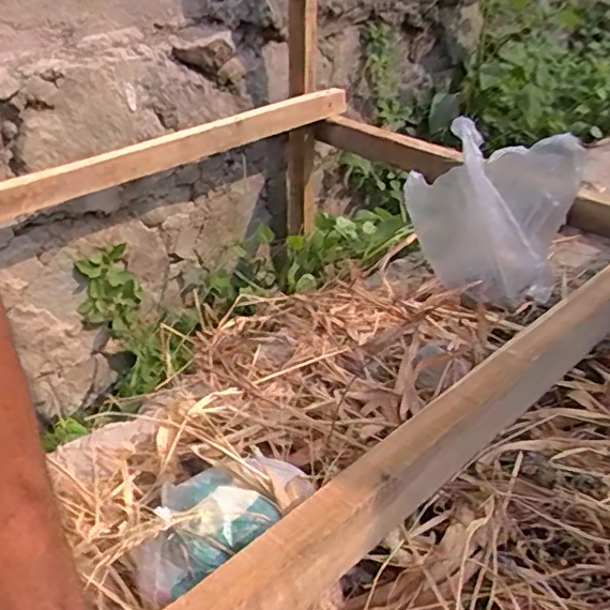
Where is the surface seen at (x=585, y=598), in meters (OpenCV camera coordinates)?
(0.206, 0.216, 0.452)

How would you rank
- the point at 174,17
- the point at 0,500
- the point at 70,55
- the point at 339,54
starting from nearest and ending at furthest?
the point at 0,500
the point at 70,55
the point at 174,17
the point at 339,54

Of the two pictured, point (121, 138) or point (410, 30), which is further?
point (410, 30)

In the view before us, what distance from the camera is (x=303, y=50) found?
148.6cm

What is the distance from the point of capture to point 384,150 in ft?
5.07

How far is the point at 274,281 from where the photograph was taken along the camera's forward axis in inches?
69.07

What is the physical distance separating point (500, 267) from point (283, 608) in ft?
2.16

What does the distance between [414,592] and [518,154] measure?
79.2 centimetres

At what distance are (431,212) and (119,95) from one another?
724mm

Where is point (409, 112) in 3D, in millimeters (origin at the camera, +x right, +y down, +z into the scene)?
(368, -677, 2172)

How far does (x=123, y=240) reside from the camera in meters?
1.42

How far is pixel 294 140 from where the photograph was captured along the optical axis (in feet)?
5.47

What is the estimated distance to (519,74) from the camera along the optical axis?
2285mm

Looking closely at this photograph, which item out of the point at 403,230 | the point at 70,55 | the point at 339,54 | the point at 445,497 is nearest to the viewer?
the point at 445,497

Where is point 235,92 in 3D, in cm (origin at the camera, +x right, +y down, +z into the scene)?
(-16.9, -52.0, 151.0)

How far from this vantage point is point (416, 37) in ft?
6.65

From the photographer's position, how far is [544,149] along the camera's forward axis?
0.97m

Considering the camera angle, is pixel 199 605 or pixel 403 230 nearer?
pixel 199 605

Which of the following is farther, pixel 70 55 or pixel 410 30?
pixel 410 30

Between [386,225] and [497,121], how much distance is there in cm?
134.1

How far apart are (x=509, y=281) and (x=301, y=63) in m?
0.86

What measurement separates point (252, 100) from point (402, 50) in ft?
2.47

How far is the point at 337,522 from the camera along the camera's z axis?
1.572ft
